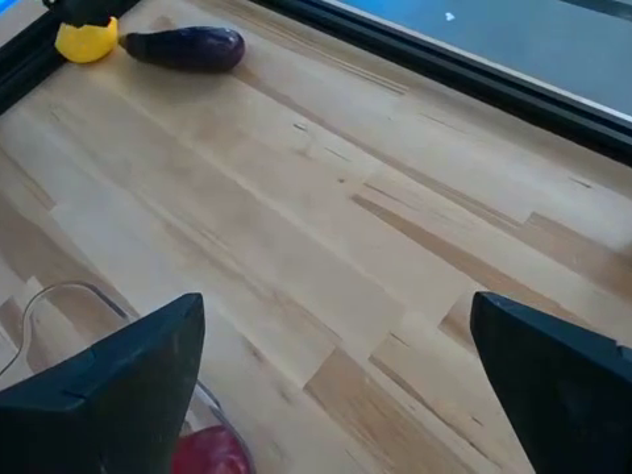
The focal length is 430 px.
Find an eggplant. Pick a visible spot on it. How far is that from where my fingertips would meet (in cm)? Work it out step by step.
Where the fingertips would meet: at (347, 312), depth ≈ 10.9 cm
Eggplant: at (196, 48), depth ≈ 42.8 cm
Forward = object depth - fingertip depth = 42.8 - 10.9 = 31.9 cm
Right of the fingertips ≈ -12.0 cm
Down from the fingertips ≈ -21.1 cm
Distance = √(forward² + right² + down²) = √(31.9² + (-12.0)² + (-21.1)²) = 40.1 cm
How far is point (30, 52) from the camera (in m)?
0.512
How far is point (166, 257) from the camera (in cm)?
35.7
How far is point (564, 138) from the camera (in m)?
0.333
